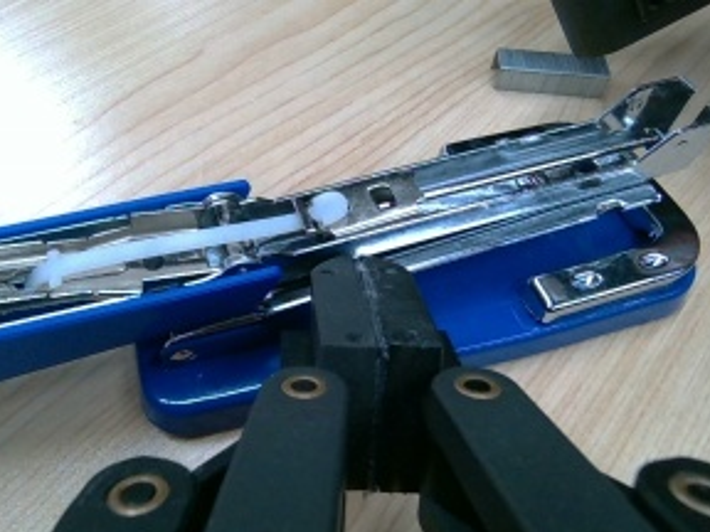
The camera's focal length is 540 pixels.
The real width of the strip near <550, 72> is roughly 1.3 centimetres.
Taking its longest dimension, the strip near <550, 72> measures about 3.7 centimetres.
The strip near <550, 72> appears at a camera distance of 17.3 centimetres.
